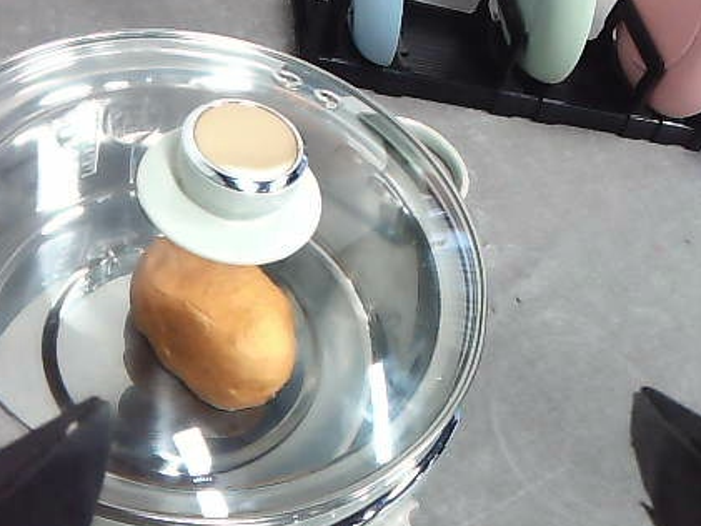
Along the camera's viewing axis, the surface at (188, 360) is 349 millimetres out.
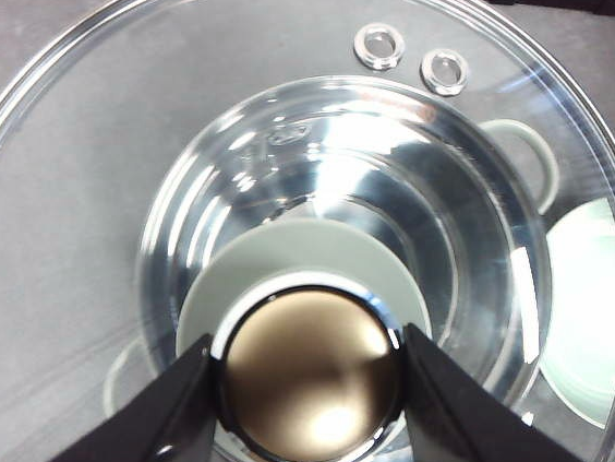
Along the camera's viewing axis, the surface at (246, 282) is 113 millimetres out.
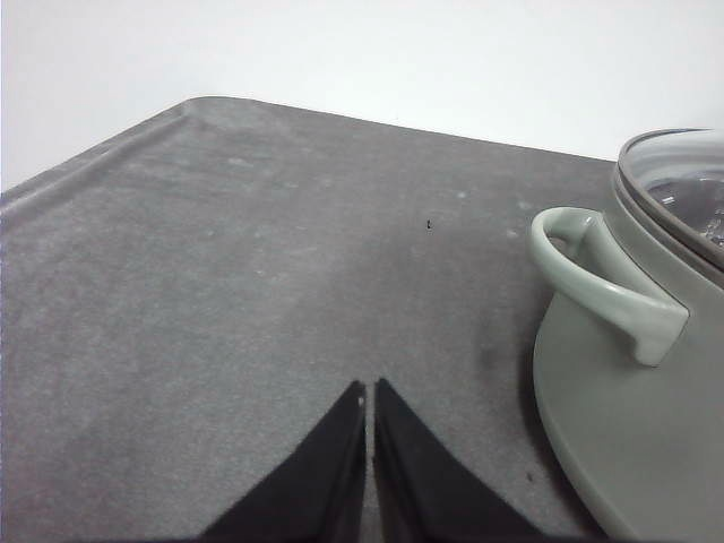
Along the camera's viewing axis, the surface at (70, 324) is 306 millimetres out.
